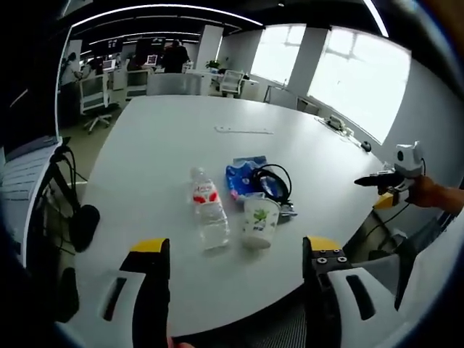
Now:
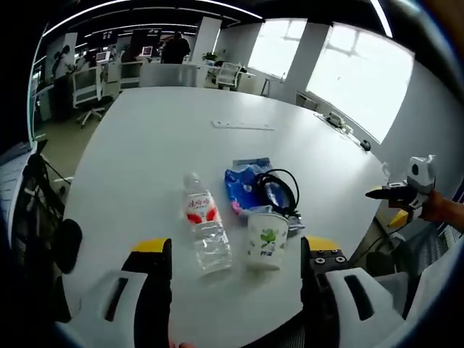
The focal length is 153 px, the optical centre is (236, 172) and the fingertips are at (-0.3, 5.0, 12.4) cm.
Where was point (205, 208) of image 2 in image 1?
[208, 192]
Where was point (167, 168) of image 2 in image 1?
[175, 165]
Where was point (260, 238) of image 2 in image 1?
[253, 216]
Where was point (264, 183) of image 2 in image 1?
[259, 177]
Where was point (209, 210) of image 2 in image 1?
[212, 193]
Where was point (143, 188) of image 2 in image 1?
[155, 180]
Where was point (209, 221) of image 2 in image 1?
[211, 202]
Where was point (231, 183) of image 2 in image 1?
[231, 176]
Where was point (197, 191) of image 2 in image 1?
[202, 180]
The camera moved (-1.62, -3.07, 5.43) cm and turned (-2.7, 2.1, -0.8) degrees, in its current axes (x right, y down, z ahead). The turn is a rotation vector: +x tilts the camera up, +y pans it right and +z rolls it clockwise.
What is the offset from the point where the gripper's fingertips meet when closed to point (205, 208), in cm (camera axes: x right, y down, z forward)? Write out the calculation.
In image 1: (208, 192)
Lens distortion: small
Corrected for the turn = (208, 192) rotated by (2.7, -2.1, 0.8) degrees = (202, 184)
Shift in y = 184 − 208 = -24 px
Pixels from centre = 184 − 172 = 12 px
Depth = (focal length × move down − pixels from centre × move ahead) ÷ shift = (153 × (-3.07) − 12 × 5.43) ÷ (-24) = (-469.71 − 65.16) ÷ (-24) = -534.87 ÷ (-24) = 22.3 cm
Right of the camera ≈ -4.7 cm
Down from the camera ≈ 5.4 cm
From the fingertips = (right, down, depth) − fingertips = (-4.7, 5.4, 22.3) − (-0.3, 5.0, 12.4) = (-4.4, 0.4, 9.9) cm
If I closed now, would that point be between the fingertips? no
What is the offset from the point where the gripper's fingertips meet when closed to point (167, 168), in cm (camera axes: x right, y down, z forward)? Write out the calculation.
In image 1: (175, 165)
Lens distortion: too large to triangulate
Depth by eye ≈ 32.2 cm
Right of the camera ≈ -15.7 cm
Down from the camera ≈ -1.0 cm
From the fingertips = (right, down, depth) − fingertips = (-15.7, -1.0, 32.2) − (-0.3, 5.0, 12.4) = (-15.4, -6.0, 19.8) cm
If I closed now, would that point be between the fingertips? no
